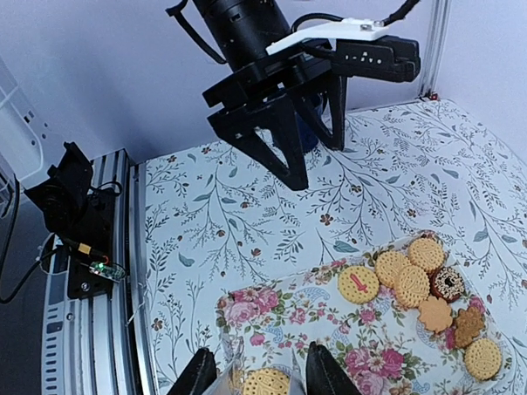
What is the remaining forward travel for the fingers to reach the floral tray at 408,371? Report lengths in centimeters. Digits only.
8.8
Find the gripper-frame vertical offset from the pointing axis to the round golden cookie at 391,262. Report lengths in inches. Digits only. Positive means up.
-4.3
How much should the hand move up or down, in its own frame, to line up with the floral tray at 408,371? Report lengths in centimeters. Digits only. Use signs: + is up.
-16.9
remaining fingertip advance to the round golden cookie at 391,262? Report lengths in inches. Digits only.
8.0
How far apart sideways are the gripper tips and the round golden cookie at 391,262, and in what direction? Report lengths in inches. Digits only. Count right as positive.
+6.2
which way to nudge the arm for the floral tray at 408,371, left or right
right
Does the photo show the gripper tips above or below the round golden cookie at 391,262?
below
